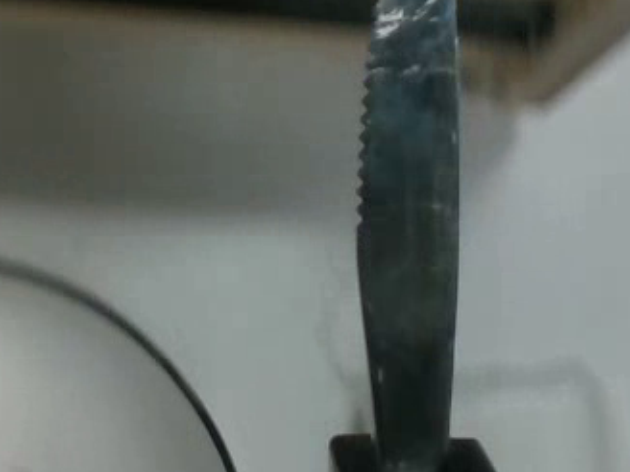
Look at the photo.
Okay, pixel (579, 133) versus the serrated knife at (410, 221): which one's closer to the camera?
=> The serrated knife at (410, 221)
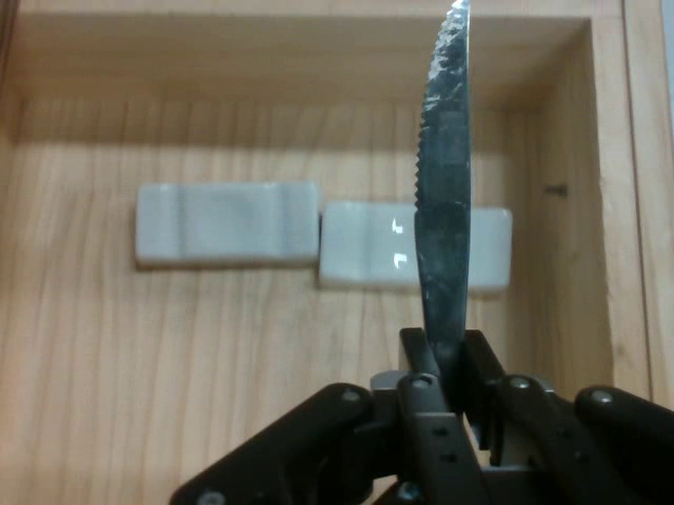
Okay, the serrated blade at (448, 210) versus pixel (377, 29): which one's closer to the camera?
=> The serrated blade at (448, 210)
